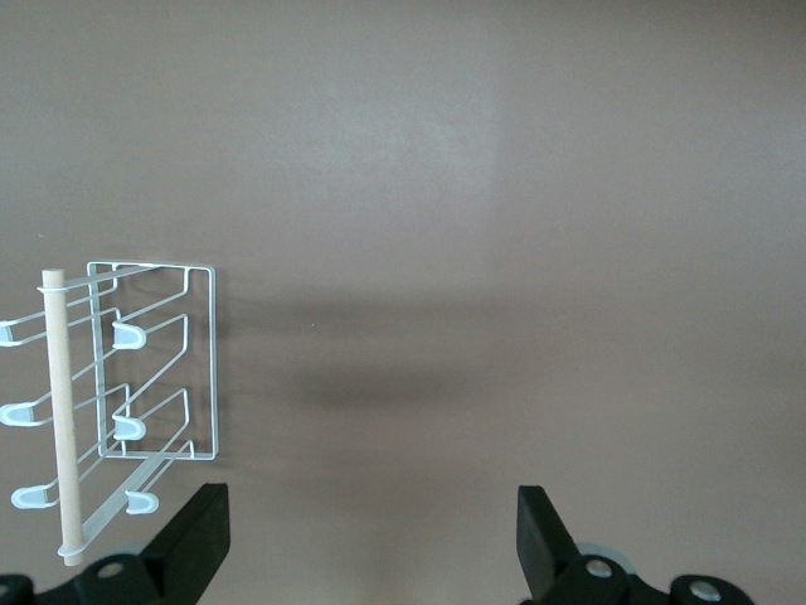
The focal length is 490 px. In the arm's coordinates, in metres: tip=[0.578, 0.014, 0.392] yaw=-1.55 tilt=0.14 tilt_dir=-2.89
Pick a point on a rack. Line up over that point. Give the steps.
Rack: pixel (135, 421)
Spot straight below the gripper: (385, 285)
Gap right in the image: about -0.211 m
Gap up in the image: about -0.082 m
Image right, in the arm's axes = (cos(yaw), sin(yaw)) = (cos(-1.55), sin(-1.55)) = (0.021, -1.000)
Image up, in the arm's axes = (-sin(yaw), cos(yaw)) = (1.000, 0.021)
Move = gap right * image right + gap up * image up = -0.211 * (0.021, -1.000) + (-0.082) * (1.000, 0.021) = (-0.086, 0.209) m
New position = tip + move = (0.578, 0.014) + (-0.086, 0.209) = (0.492, 0.223) m
Distance to move = sqrt((-0.086)^2 + 0.209^2) = 0.226 m
Lined up before the move (within 0.02 m)? 0.226 >= 0.02, so no
